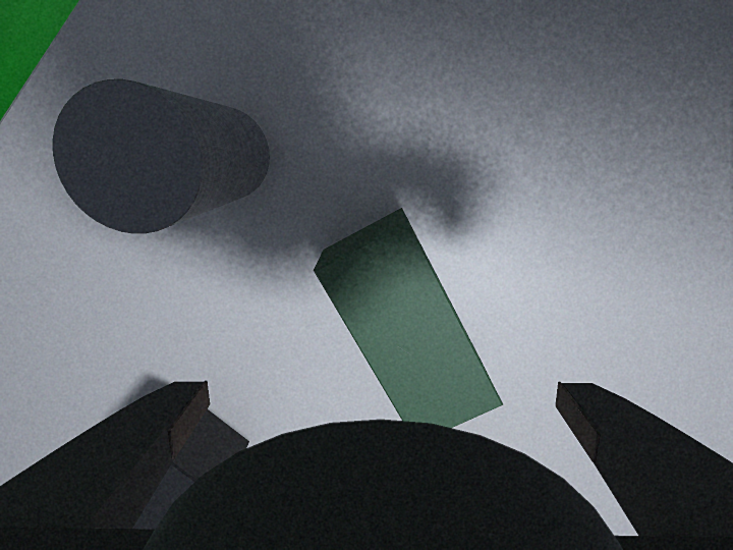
Q1. Say the depth of the block seen at <406, 324>. Report lengths in centimetres. Reply in plain English.
A1. The block seen at <406, 324> sits about 18.1 cm away.

Q2. Estimate the straight-line distance from the gripper tips to the cylinder seen at <154, 155>. Report lengths in centimetres. Reply in plain English.
A2. That's about 8.9 cm.

Q3. how far till the fingertips are even with the spot at <642, 60>
Report lengths in centimetres. Reply in plain English.
A3. Approximately 9.8 cm.

Q4. How far should the fingers shift up or down, in the wrist frame, to be in line with the spot at <642, 60> in centimetres? Reply in plain English.
A4. Approximately 10.0 cm up.

Q5. For the fingers to point straight at the spot at <88, 39>, how much horizontal and vertical travel is needed in centimetres? Reply in plain English.
A5. Go 12.4 cm to the left and 10.9 cm up.

Q6. In gripper-forward terms, how far away is the spot at <88, 39> from the tips in centimetres? Reply in plain English.
A6. Around 9.5 cm to go.

